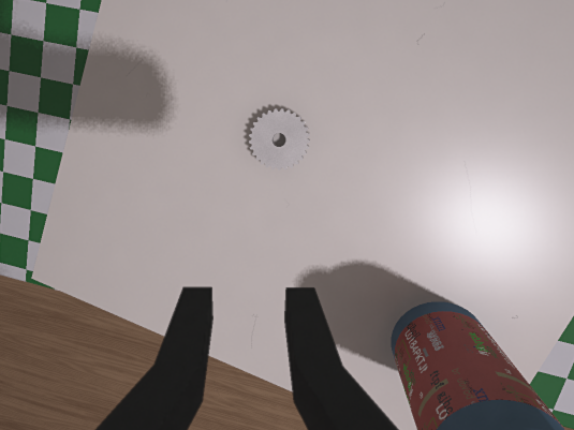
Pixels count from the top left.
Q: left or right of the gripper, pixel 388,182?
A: right
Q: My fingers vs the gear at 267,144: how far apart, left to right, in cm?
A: right 1.2
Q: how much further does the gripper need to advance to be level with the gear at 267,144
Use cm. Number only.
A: 18.0
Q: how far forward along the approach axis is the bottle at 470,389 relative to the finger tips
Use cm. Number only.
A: 5.8
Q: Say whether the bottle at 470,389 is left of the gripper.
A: No
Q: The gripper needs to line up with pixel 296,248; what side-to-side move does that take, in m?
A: right 0.034
